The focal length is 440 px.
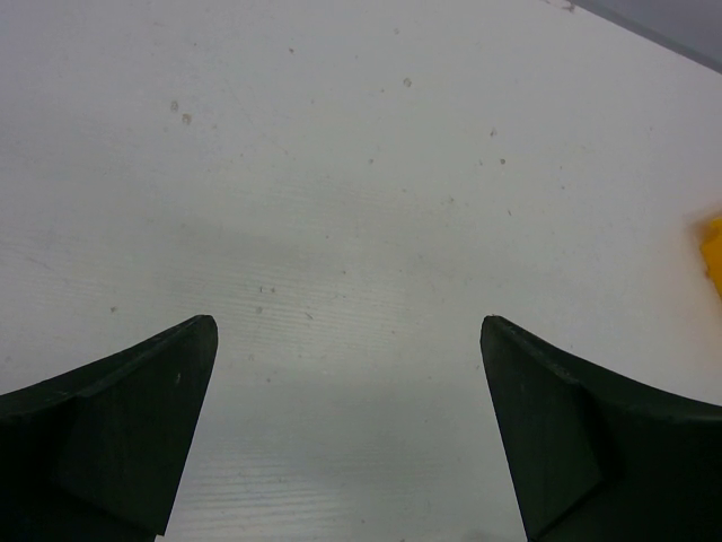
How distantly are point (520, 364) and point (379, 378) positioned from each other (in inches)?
8.17

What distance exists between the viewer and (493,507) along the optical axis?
33.2 centimetres

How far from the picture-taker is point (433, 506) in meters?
0.311

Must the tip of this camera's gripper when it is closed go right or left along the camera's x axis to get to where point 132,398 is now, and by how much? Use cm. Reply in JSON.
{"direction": "left", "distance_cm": 4.5}

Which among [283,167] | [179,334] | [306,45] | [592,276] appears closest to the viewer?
[179,334]

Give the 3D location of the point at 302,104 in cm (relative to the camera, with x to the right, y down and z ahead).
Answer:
(-4.8, -12.6, 32.5)

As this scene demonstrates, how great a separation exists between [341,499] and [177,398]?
20.3 centimetres

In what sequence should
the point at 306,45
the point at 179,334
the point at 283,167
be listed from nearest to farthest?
the point at 179,334 → the point at 283,167 → the point at 306,45

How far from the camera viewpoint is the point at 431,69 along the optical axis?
14.82 inches

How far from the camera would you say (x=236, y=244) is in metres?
0.288

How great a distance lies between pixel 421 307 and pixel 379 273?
0.042 metres

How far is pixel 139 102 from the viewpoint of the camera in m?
0.281

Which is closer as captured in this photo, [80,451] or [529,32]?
[80,451]

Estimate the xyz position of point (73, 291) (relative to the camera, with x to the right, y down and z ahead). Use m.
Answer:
(-0.169, 0.010, 0.249)

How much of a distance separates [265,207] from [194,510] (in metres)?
0.192

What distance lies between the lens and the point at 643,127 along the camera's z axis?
0.477m

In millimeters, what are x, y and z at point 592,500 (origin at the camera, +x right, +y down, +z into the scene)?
(39, 39, 76)

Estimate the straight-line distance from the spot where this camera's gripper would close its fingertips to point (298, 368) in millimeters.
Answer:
151

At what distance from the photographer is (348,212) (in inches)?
12.72

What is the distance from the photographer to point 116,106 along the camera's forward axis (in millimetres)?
275

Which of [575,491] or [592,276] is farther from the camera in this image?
[592,276]

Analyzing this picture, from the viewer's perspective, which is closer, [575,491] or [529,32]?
[575,491]

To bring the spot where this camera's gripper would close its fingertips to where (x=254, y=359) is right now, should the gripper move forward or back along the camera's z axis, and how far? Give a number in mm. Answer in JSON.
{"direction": "forward", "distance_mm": 132}

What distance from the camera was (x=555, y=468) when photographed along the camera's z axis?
91 millimetres

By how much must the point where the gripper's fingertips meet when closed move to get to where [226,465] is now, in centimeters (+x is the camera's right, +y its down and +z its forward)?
(-7.8, 9.1, 11.5)

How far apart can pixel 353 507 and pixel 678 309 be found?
39.6cm

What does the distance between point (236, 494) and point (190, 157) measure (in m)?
0.213
